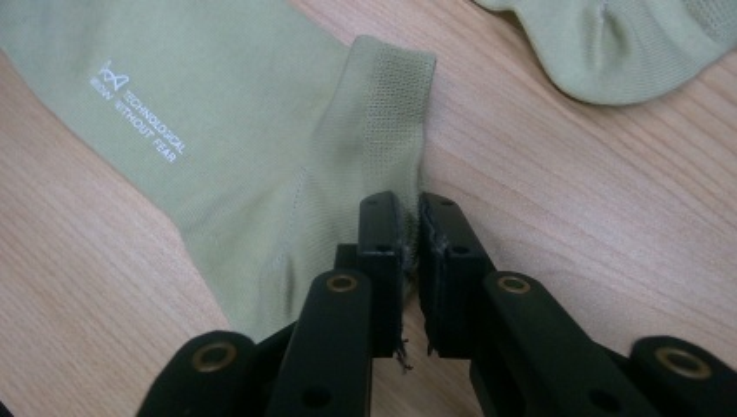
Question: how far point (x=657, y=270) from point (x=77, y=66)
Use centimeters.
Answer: Measured point to point, point (x=657, y=270) and point (x=77, y=66) are 19.6 centimeters apart.

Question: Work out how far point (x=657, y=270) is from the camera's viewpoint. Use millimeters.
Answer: The z-distance from the camera to point (x=657, y=270) is 111 millimeters.

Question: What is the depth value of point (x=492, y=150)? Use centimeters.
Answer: Seen from the camera, point (x=492, y=150) lies at a depth of 11.9 centimeters.

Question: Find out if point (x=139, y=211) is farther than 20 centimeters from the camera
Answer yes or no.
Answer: No.

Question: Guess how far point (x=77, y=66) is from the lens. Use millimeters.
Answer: The estimated depth of point (x=77, y=66) from the camera is 126 millimeters.

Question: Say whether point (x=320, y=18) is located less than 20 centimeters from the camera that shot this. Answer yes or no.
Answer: Yes.

